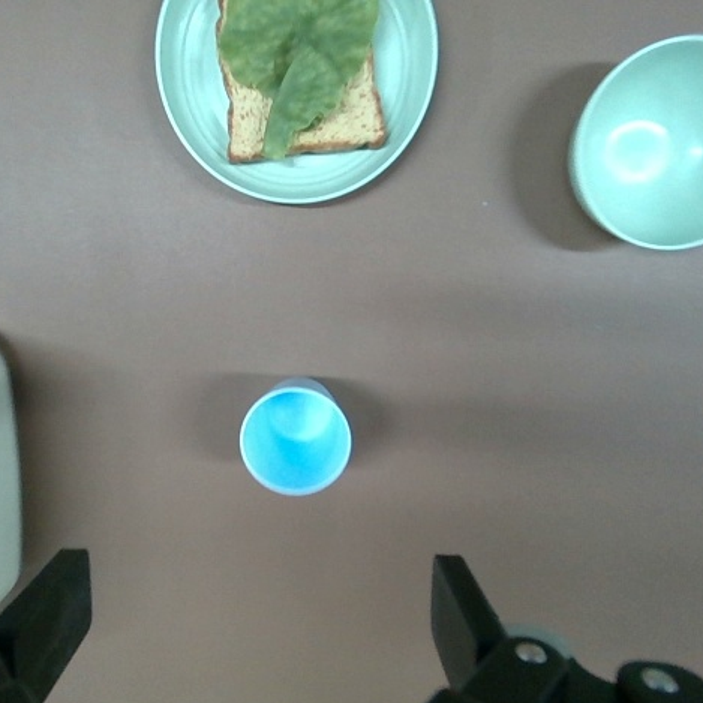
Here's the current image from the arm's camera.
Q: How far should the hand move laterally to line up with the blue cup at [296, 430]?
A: Right: 0.3 inches.
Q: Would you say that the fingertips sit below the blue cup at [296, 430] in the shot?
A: Yes.
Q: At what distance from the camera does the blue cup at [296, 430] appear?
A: ~19.0 inches.
